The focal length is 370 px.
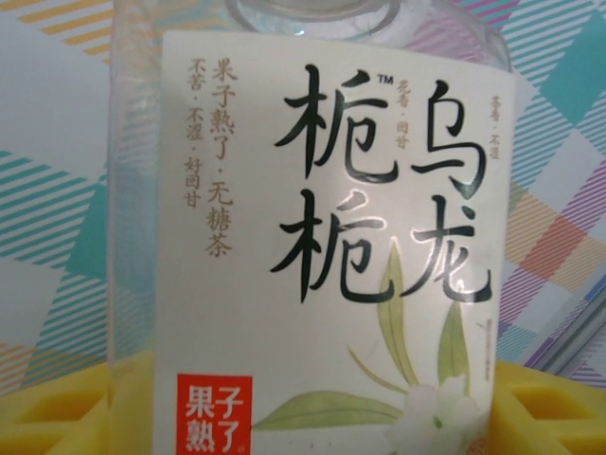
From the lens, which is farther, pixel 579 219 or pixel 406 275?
pixel 579 219

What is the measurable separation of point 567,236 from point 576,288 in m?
0.14

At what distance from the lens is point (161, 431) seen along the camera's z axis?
0.06 metres

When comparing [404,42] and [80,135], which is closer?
[404,42]

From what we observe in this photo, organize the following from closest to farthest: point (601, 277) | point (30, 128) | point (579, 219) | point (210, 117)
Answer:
point (210, 117) → point (30, 128) → point (579, 219) → point (601, 277)

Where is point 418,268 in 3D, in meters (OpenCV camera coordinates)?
(0.020, 0.007, 0.062)

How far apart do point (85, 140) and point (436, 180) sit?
0.29 m

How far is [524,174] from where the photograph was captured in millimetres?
442

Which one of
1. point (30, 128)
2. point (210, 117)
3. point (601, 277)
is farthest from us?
point (601, 277)

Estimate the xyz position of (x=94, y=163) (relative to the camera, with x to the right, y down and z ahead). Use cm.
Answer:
(-15.7, -5.0, 28.5)

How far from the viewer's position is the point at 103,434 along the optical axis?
0.06m

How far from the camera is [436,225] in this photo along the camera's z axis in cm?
6.3

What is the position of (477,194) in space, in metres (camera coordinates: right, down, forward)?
(0.031, -0.006, 0.065)

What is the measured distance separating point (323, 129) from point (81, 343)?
382 mm

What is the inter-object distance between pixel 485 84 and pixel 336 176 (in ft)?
0.11

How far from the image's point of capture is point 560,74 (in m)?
0.39

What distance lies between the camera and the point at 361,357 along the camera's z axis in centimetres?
6.0

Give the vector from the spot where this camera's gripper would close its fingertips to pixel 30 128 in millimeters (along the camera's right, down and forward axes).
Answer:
(-190, -106, 168)

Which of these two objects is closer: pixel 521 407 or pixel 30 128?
pixel 521 407

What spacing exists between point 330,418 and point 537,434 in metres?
0.03

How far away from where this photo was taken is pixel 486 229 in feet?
0.21

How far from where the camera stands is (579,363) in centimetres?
64.6

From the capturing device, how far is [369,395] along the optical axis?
60mm

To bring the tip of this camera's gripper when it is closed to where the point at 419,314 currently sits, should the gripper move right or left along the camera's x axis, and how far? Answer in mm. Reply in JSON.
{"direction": "right", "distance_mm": 20}

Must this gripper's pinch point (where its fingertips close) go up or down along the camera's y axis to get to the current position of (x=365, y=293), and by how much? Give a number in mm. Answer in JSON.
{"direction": "up", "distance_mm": 25}

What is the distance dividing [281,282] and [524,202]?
499mm

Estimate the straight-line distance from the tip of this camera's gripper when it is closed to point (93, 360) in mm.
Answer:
354
